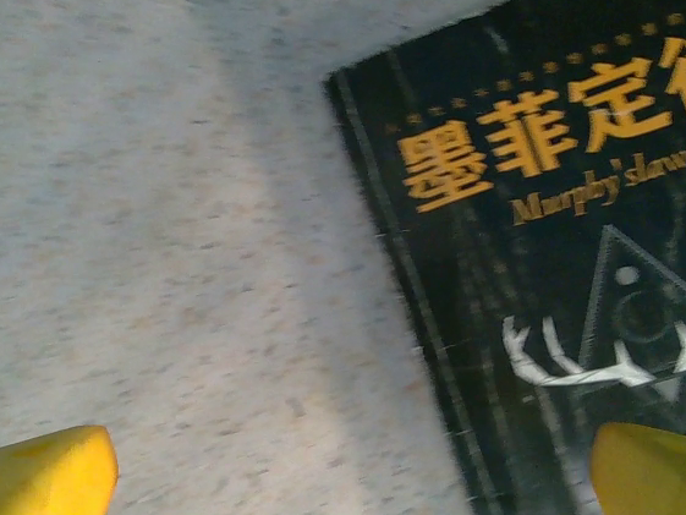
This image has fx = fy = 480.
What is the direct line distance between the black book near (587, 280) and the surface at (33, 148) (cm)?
22.6 cm.
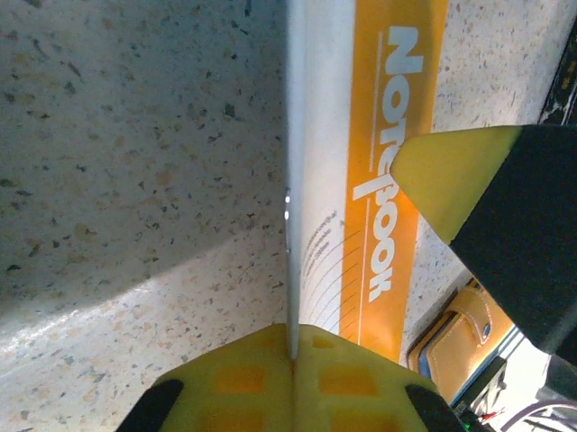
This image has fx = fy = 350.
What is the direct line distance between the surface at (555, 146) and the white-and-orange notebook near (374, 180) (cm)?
6.9 cm.
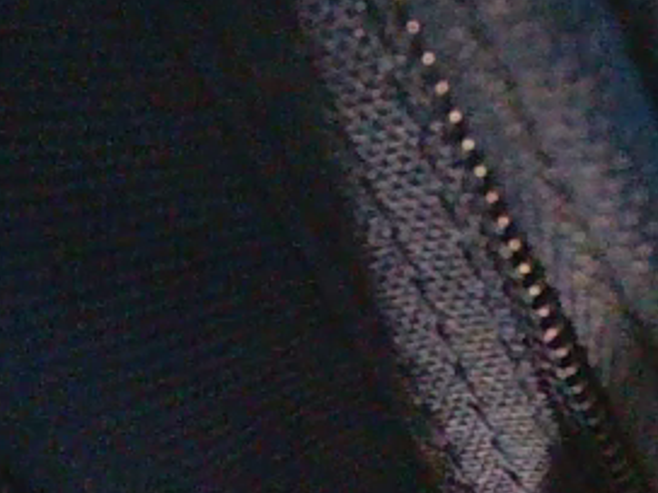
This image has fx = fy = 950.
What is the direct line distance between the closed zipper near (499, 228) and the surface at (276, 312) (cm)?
1.6 cm.
